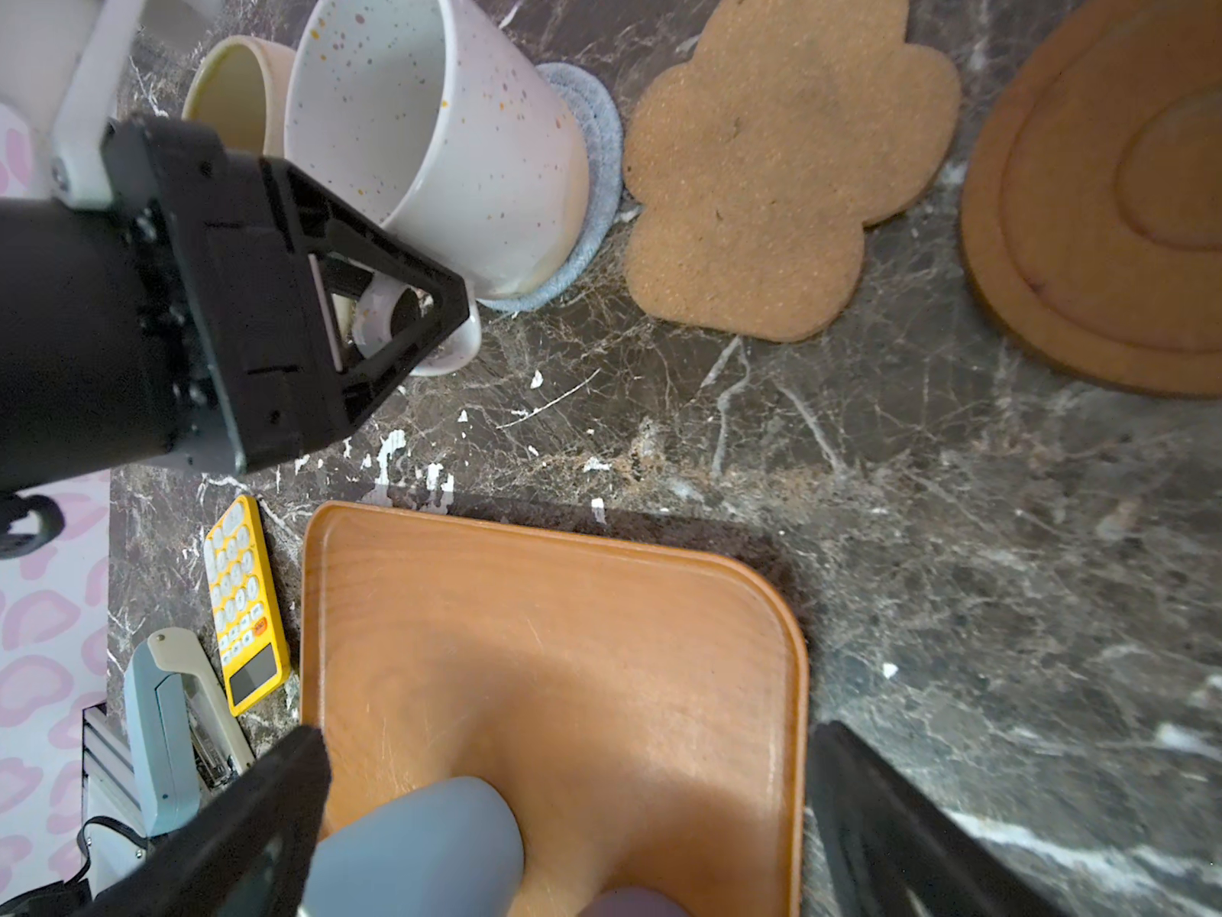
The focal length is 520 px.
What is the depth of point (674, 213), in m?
0.210
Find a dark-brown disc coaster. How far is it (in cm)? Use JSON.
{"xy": [1143, 199], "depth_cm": 13.7}
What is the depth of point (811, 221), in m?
0.182
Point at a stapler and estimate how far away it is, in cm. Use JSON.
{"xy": [176, 715], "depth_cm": 40.1}
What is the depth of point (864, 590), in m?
0.179
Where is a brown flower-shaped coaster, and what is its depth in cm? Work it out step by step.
Pixel: (771, 182)
Edge pixels: (627, 169), (936, 171)
Size in the image = sqrt((936 - 627)^2 + (171 - 169)^2) = 309 px
Actual size ≈ 11.1 cm
Depth = focal length * actual size / size in the image = 520 * 11.1 / 309 = 18.7 cm
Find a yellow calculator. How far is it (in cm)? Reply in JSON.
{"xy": [244, 604], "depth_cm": 38.3}
